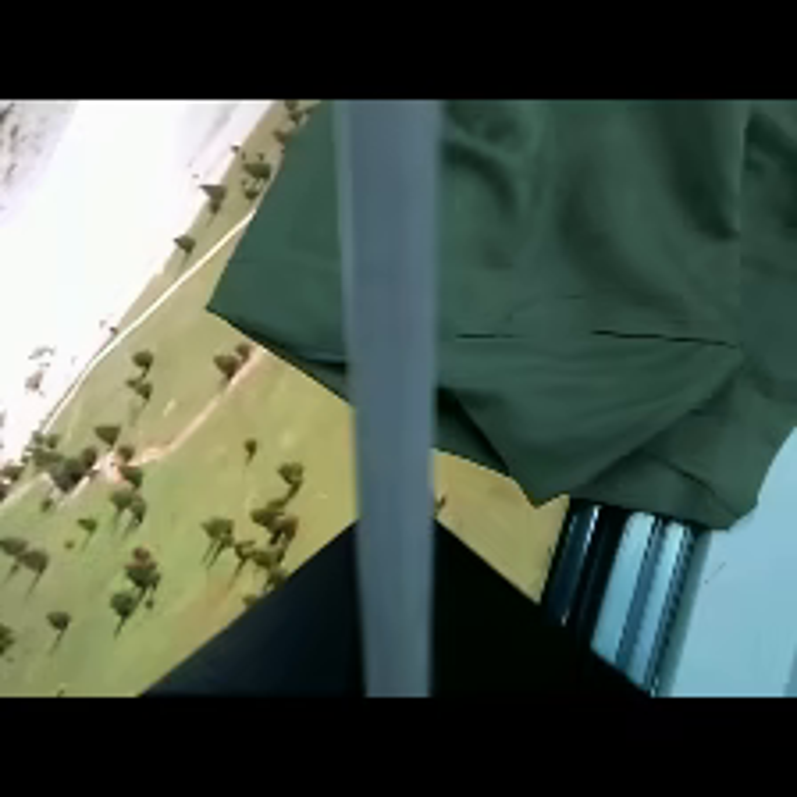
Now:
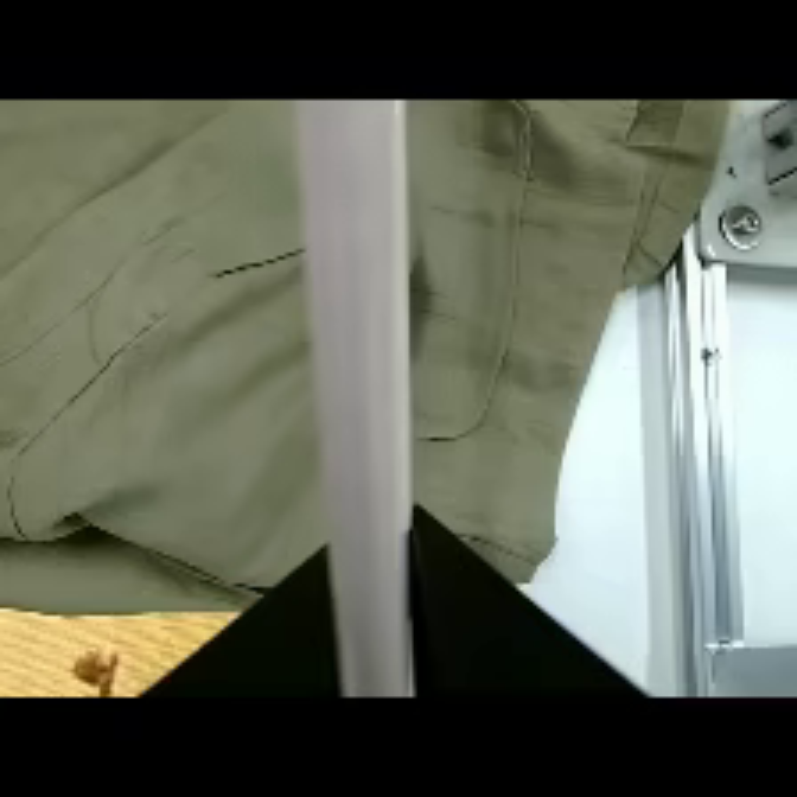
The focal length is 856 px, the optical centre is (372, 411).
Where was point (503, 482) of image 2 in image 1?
[729, 452]
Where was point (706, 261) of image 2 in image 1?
out of view
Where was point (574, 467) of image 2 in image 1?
[784, 466]
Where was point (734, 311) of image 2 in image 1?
out of view
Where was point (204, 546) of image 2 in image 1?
[520, 419]
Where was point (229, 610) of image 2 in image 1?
[515, 473]
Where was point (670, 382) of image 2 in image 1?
out of view
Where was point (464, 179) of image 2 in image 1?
[759, 239]
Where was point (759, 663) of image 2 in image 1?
out of view
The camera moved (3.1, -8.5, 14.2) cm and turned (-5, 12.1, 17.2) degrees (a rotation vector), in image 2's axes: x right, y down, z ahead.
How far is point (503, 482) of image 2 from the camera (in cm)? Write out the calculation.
Match in image 1: (729, 452)
Lens distortion: small
Without the rotation = (729, 452) rotated by (5, -12.1, -17.2) degrees = (520, 303)
Shift in y = 303 - 482 = -179 px
Pixels from centre = 303 - 411 = -108 px
Depth = (focal length * move down - pixels from centre * move ahead) / shift = (856 * (-8.5) - (-108) * 14.2) / (-179) = (-7276 - (-1533.6)) / (-179) = -5742.4 / (-179) = 32.1 cm
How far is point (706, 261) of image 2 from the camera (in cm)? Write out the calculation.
Match in image 1: out of view, so can't triangulate
Depth by eye ~ 36.9 cm
